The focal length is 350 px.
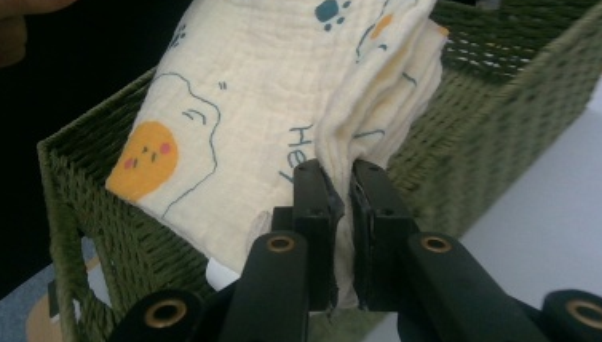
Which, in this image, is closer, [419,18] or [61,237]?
[419,18]

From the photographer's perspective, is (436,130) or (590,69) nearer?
(590,69)

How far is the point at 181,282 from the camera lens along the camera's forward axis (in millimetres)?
291

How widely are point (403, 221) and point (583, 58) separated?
0.730 ft

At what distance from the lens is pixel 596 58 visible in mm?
231

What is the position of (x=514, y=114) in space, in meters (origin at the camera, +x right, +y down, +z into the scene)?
(0.119, -0.032, 0.190)

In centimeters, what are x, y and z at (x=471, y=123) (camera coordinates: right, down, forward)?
(8.2, -2.3, 16.4)

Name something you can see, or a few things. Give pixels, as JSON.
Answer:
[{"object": "cloth", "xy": [288, 88]}]

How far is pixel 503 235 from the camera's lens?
0.801 feet

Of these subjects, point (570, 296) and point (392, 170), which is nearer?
point (570, 296)

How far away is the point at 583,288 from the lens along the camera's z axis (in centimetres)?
21.0

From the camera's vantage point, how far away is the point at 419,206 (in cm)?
17.4

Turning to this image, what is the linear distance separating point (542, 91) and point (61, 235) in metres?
0.29

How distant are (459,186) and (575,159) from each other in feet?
0.47

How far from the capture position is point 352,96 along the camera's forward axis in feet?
0.33

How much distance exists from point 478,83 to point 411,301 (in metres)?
0.33

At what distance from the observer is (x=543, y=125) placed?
0.23 metres

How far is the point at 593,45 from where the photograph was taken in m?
0.21
